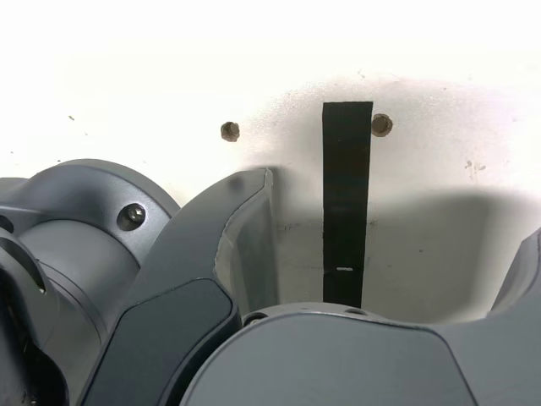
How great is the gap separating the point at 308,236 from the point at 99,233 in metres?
0.10

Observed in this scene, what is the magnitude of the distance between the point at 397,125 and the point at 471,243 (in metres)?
0.07

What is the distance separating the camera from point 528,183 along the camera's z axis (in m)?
0.14

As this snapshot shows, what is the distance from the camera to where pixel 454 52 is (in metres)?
0.12

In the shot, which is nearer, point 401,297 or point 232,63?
point 232,63

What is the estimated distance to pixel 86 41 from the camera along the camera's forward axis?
13.9 centimetres

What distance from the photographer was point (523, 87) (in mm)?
121

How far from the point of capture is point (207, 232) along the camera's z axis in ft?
0.29

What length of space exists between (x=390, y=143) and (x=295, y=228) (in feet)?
0.19

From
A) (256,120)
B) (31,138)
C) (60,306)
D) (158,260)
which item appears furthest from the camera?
(31,138)

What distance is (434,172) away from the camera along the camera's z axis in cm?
13.9

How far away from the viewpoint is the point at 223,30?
129 mm

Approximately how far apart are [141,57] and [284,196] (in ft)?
0.28

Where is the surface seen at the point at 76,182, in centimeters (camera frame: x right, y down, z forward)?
(-8.8, -1.0, 15.1)

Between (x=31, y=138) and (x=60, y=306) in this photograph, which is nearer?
(x=60, y=306)

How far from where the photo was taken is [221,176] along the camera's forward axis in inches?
6.10

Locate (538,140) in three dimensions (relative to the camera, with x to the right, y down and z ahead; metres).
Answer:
(0.106, -0.024, 0.128)

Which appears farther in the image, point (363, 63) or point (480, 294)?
point (480, 294)

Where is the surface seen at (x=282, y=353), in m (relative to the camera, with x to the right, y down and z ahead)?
(0.002, 0.025, 0.054)

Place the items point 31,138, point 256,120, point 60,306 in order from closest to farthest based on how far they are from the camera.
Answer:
1. point 60,306
2. point 256,120
3. point 31,138

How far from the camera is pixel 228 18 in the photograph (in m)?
0.13

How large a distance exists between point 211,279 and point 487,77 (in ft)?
0.41

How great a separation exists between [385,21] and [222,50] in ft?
0.20
